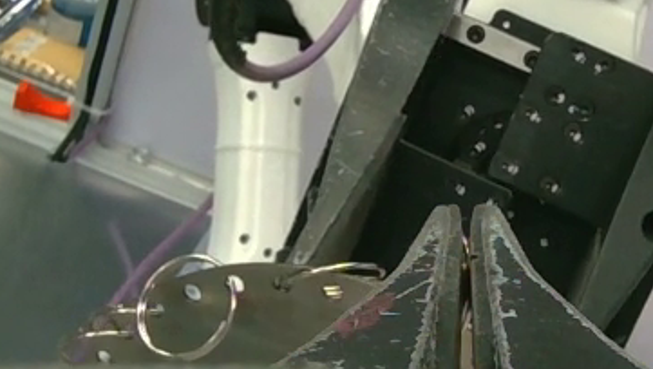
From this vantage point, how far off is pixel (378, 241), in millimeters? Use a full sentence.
The distance from the camera to pixel (378, 241) is 249 mm.
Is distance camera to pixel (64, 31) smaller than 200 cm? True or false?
True
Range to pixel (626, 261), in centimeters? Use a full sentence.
Pixel (626, 261) appears at a camera distance of 19.9 cm.
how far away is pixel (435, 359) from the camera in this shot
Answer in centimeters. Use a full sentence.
Pixel (435, 359) sits 8.4 cm from the camera.
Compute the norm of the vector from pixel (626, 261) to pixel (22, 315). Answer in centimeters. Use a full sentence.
Measured point to point, pixel (626, 261) and pixel (22, 315) are 60.5 cm apart.
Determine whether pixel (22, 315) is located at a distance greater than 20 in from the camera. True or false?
True
